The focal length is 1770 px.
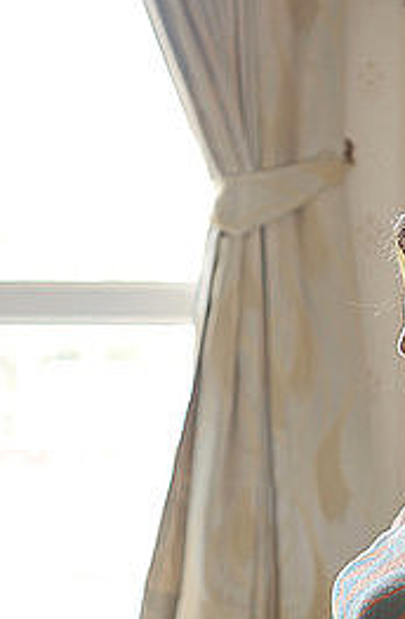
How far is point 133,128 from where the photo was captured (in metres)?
4.31

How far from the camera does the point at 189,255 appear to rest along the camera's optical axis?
432cm

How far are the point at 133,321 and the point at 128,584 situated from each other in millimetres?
650

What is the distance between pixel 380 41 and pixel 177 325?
838 millimetres

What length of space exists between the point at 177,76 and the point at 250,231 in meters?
0.40

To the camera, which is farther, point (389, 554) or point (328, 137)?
point (328, 137)

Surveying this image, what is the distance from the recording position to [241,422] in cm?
413

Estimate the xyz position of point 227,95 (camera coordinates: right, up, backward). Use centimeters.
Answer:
(6, 50, -418)

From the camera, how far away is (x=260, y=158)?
4193mm

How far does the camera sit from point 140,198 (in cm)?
432

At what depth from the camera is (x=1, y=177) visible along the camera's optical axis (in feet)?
14.1

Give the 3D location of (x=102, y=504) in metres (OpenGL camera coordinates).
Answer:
(-0.25, -0.48, -4.34)

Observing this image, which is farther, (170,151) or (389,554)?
(170,151)

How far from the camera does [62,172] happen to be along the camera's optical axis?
4.32 m

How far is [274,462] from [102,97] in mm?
972

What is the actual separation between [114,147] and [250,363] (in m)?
0.64

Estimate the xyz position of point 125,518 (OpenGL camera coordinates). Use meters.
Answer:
(-0.19, -0.51, -4.34)

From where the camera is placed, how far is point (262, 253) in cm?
418

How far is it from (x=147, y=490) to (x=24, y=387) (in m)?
0.39

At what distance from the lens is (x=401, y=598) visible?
62.6 inches
